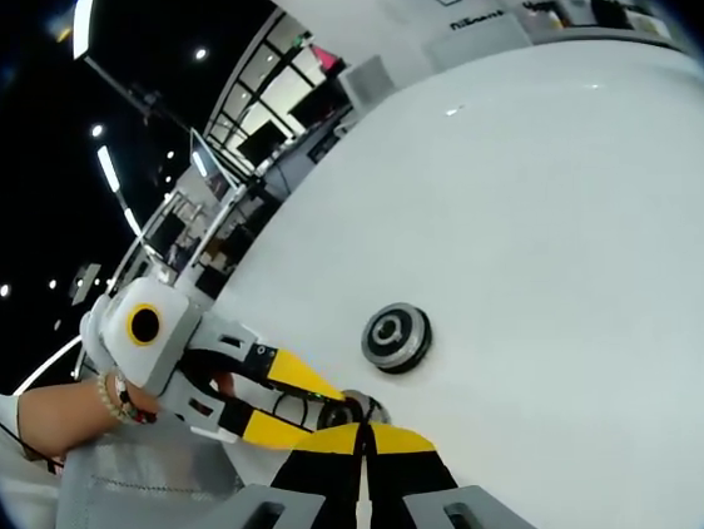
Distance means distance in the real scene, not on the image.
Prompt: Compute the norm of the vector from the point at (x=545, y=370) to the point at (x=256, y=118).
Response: Somewhere around 485.5 centimeters.

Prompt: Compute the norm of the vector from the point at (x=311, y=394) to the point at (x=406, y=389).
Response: Somewhere around 5.6 centimeters.

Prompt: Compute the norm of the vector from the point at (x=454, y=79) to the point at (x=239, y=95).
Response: Somewhere around 427.8 centimeters.

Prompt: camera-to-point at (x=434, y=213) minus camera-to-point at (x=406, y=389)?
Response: 9.4 centimeters farther.

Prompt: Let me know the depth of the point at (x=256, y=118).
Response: 382.7 centimeters, roughly.

